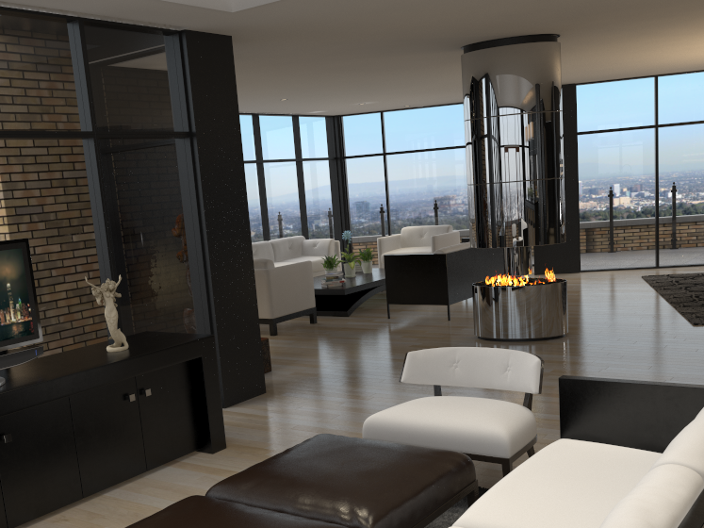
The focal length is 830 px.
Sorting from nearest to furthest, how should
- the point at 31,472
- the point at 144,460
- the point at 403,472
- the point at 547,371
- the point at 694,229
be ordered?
the point at 403,472, the point at 31,472, the point at 144,460, the point at 547,371, the point at 694,229

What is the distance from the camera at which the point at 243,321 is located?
638 cm

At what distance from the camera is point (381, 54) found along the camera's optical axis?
7.91 meters

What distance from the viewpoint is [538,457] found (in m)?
3.13

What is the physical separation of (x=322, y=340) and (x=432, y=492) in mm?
5546

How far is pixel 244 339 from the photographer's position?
21.0ft

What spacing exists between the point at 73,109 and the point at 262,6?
136cm

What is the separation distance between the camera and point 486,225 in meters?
7.87

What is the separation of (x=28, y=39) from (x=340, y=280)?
5.87 meters

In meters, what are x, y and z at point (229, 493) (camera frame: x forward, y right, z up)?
(3.20, -0.48, -0.90)

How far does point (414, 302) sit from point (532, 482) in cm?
666

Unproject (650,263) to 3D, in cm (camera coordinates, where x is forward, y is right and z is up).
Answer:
(1251, 440, -1)

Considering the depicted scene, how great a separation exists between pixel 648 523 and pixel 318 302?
880 centimetres

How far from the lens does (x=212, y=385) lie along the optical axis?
201 inches

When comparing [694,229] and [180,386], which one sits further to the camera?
[694,229]

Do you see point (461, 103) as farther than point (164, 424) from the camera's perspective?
Yes

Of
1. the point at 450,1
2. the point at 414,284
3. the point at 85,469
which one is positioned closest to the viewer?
the point at 85,469

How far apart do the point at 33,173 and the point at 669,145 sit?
979cm

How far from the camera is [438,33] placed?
23.2 ft

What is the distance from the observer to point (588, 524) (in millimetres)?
2537

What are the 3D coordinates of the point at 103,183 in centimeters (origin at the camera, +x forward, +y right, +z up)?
(536, -160, 52)

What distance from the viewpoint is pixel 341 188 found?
569 inches

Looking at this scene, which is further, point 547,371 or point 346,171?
point 346,171
